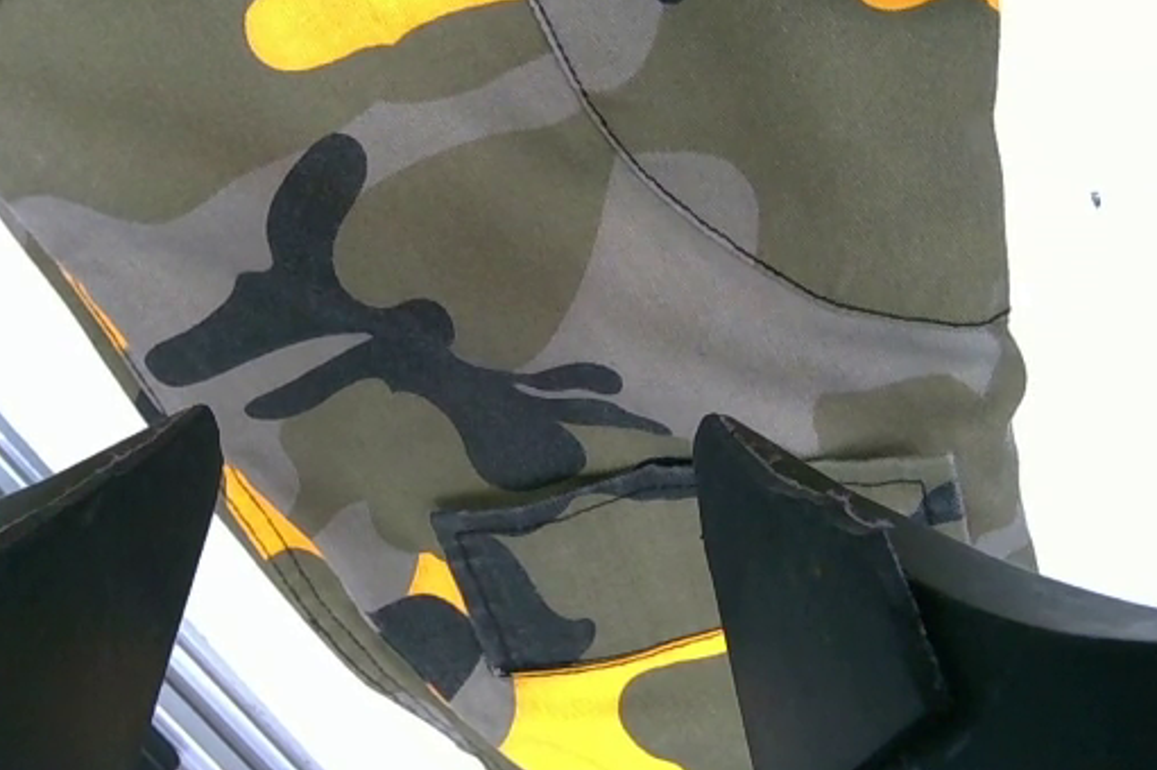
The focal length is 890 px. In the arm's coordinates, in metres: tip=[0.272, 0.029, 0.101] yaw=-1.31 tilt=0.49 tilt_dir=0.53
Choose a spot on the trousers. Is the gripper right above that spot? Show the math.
Trousers: at (515, 121)
Going straight down, the gripper lands at: (500, 307)
Offset right in the image ~ 0.001 m
Offset up in the image ~ 0.039 m
Image right, in the arm's axes = (cos(yaw), sin(yaw)) = (cos(-1.31), sin(-1.31)) = (0.258, -0.966)
Image up, in the arm's axes = (-sin(yaw), cos(yaw)) = (0.966, 0.258)
Move = offset right * image right + offset up * image up = 0.001 * (0.258, -0.966) + 0.039 * (0.966, 0.258) = (0.038, 0.009) m
New position = tip + move = (0.272, 0.029) + (0.038, 0.009) = (0.310, 0.038) m
Length of the move = sqrt(0.038**2 + 0.009**2) = 0.039 m
Lined up (within 0.02 m)? 0.039 >= 0.02, so no
